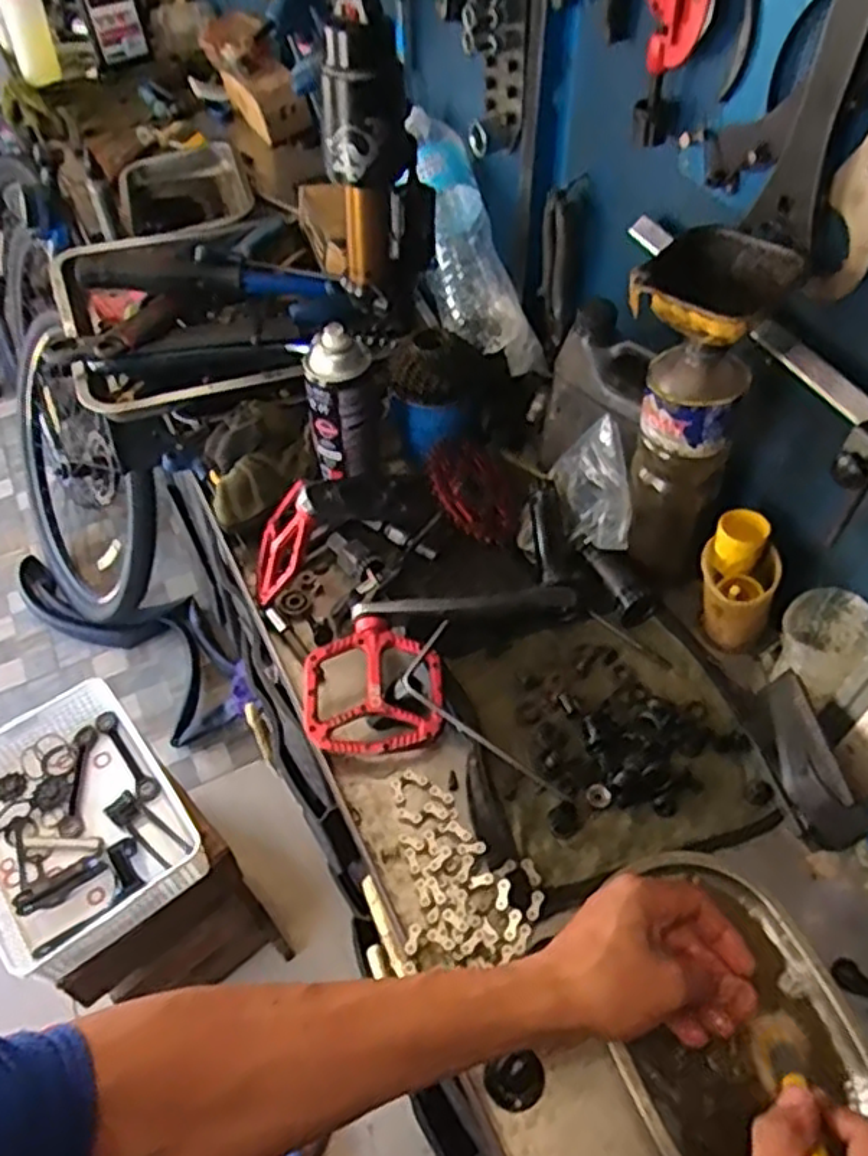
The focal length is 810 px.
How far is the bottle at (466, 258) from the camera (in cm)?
92.1
